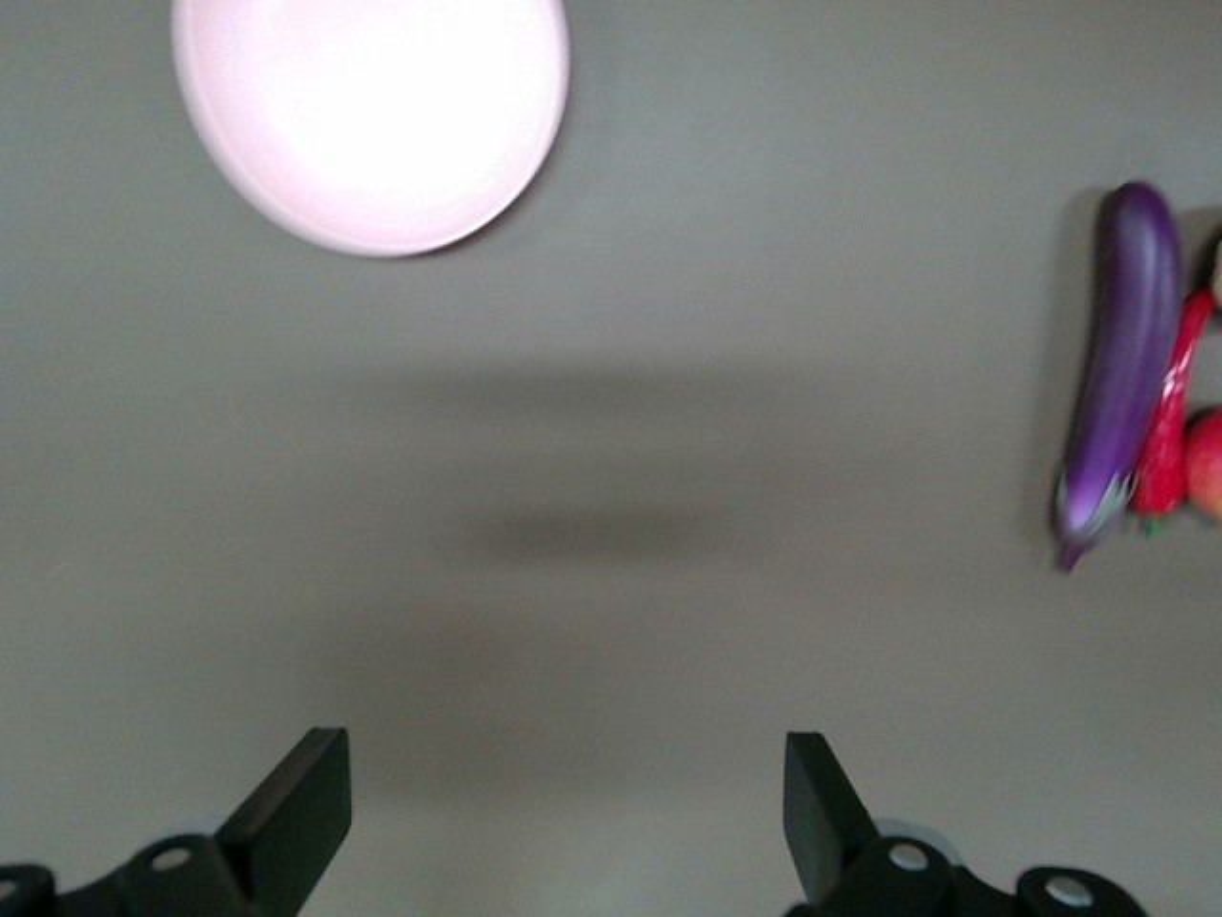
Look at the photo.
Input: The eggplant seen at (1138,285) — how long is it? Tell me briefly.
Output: Approximately 0.226 metres.
